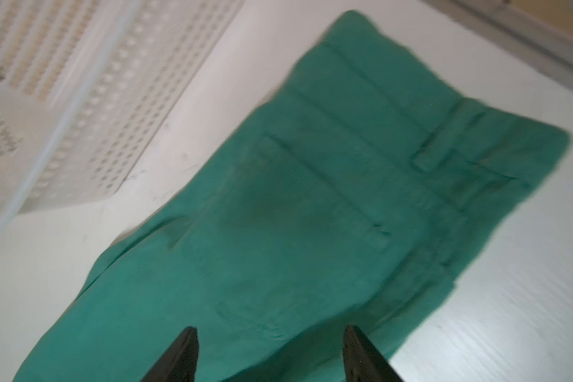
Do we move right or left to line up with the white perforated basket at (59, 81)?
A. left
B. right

A

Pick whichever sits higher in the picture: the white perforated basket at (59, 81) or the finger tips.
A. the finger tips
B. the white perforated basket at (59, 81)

B

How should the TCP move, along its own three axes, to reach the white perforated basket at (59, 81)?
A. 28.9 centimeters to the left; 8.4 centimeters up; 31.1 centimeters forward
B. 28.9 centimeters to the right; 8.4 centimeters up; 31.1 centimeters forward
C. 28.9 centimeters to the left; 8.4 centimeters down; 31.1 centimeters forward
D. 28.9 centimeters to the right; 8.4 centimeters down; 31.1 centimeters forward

A

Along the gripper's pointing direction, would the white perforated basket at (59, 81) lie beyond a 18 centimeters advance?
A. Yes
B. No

A

